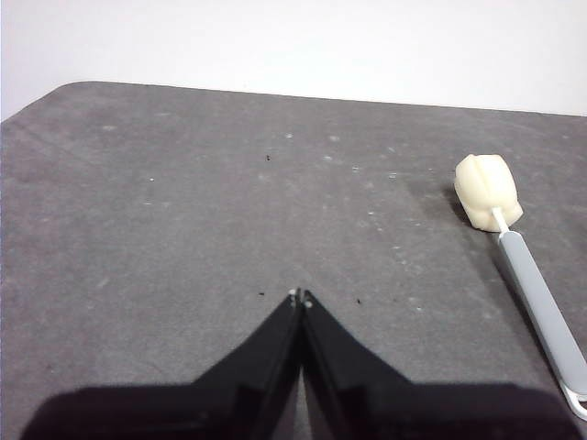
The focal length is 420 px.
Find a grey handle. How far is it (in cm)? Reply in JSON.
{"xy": [567, 361], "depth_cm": 26.4}
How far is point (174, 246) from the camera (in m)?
0.35
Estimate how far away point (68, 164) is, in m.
0.45
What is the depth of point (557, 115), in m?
0.78
